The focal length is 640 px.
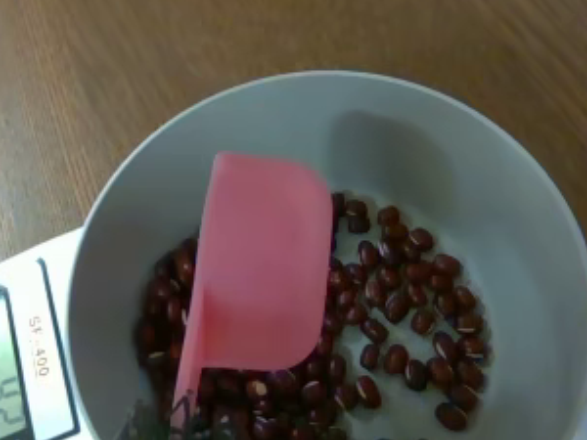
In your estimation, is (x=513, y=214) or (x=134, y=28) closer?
(x=513, y=214)

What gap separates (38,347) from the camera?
215 millimetres

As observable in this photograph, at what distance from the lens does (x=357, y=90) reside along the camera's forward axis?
0.576 feet

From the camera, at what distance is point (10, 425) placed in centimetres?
20.7

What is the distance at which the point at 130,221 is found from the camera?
6.79 inches

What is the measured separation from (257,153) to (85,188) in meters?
0.109

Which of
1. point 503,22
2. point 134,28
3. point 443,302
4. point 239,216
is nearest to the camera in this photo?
point 239,216

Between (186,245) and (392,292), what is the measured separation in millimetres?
61

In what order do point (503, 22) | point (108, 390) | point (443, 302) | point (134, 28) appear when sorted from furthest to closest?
point (134, 28) → point (503, 22) → point (443, 302) → point (108, 390)

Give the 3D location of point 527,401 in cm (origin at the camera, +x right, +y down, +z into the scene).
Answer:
(5.4, 4.3, 15.9)

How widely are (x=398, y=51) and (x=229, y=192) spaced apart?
0.186 metres

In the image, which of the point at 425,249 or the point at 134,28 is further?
the point at 134,28

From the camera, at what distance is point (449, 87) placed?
0.270 m

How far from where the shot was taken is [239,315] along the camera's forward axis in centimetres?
11.0

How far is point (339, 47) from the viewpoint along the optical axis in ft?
0.932

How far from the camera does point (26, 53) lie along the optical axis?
0.993ft

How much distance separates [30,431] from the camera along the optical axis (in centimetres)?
20.5

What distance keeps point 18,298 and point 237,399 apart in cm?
10.2

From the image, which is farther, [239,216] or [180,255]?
[180,255]

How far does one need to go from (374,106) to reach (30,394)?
14.8 centimetres

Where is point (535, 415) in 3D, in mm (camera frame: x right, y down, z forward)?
(53, 44, 152)

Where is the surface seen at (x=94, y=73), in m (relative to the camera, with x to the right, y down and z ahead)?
(-0.095, -0.070, 0.292)

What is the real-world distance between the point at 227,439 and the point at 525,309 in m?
0.112
